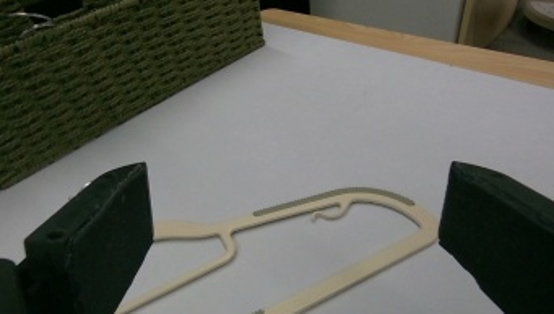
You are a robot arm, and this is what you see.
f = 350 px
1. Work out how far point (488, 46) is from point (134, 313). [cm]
Point (488, 46) and point (134, 313) are 180.9 cm apart.
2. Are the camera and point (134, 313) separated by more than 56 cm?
nope
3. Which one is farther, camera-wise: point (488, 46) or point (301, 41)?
Looking at point (488, 46) and point (301, 41), the one further back is point (488, 46).
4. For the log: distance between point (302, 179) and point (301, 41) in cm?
The vector from point (302, 179) to point (301, 41) has a length of 27.6 cm.
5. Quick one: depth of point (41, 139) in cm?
The estimated depth of point (41, 139) from the camera is 34.5 cm.
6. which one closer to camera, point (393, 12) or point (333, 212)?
Looking at point (393, 12) and point (333, 212), what sits nearer the lens is point (333, 212).
